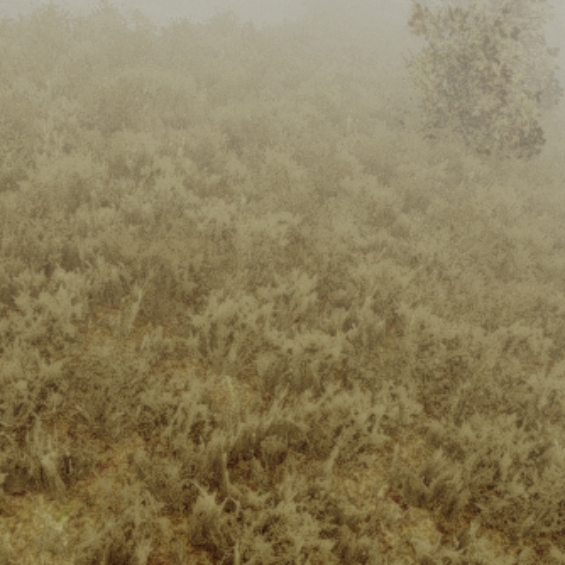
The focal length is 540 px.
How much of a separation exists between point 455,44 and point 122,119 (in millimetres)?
6017

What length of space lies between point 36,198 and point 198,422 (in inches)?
101

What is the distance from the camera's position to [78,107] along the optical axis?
6961 mm

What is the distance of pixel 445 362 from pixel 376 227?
225 cm

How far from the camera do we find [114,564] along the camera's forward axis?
111 inches

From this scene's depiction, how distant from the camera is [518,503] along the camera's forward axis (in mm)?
3483

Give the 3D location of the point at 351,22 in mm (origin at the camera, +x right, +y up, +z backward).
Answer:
(2643, 9897, -20293)

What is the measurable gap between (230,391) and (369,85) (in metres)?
10.7

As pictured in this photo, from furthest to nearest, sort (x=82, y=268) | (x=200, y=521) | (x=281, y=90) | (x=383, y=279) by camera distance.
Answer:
(x=281, y=90) > (x=383, y=279) > (x=82, y=268) > (x=200, y=521)

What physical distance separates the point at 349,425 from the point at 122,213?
305 cm

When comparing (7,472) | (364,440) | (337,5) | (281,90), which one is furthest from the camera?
(337,5)

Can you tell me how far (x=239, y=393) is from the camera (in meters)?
3.95

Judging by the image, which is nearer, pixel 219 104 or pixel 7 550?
pixel 7 550

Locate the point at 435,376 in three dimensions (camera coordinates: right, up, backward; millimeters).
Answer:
(1166, -705, -4045)

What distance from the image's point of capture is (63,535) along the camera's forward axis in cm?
293

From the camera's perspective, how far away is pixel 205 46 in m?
11.5

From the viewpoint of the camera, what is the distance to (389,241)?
6.18 meters

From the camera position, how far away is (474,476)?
11.7ft

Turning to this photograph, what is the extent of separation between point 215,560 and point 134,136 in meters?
4.92

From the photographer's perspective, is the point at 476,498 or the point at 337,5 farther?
the point at 337,5

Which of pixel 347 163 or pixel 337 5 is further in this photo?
pixel 337 5

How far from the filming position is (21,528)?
2922 mm

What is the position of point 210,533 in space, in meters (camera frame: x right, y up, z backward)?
(-0.38, -1.36, -2.99)
